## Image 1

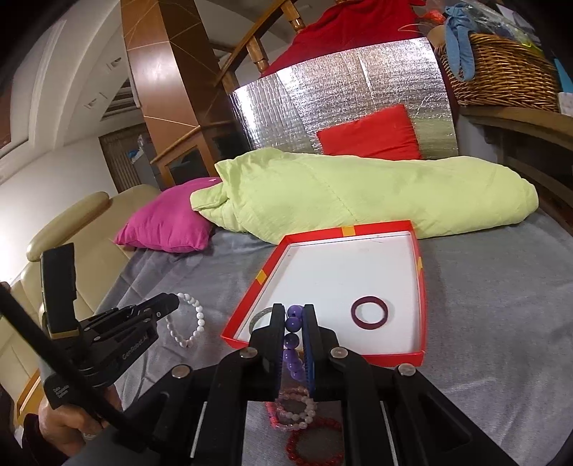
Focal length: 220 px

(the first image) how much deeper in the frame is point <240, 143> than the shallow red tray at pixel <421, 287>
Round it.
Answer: ~80 cm
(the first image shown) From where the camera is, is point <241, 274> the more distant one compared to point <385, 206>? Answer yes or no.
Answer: yes
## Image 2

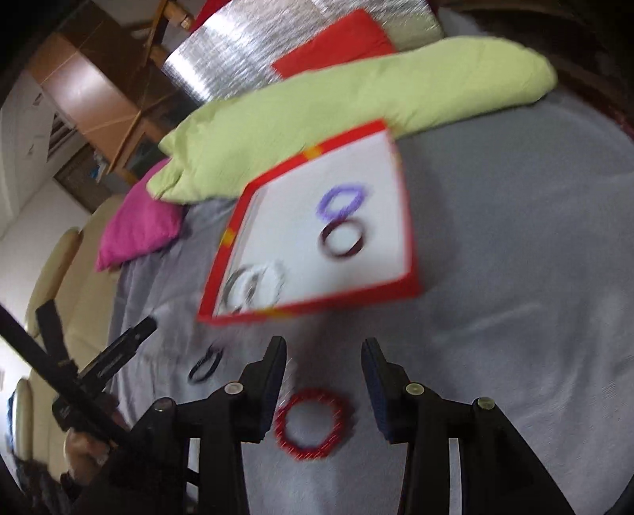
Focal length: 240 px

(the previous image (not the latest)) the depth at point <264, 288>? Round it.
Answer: ~39 cm
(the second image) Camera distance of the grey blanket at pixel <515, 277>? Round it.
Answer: ~13 cm
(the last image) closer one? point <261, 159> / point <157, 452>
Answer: point <157, 452>
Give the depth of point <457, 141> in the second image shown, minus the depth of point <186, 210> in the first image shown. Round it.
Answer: -39 cm
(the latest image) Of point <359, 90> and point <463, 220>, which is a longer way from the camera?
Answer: point <359, 90>
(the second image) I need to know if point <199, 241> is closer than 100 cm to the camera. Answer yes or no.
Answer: yes
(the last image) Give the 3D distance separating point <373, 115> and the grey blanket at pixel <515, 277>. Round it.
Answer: ~28 cm
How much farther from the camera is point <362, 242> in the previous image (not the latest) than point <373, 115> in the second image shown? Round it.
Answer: 11 cm
